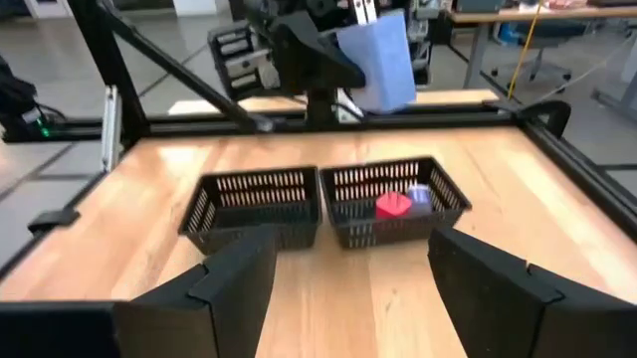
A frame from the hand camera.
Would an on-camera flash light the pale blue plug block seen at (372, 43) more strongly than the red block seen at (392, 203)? yes
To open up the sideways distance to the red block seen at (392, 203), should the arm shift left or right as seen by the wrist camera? left
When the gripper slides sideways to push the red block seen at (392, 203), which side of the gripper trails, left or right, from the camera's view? left
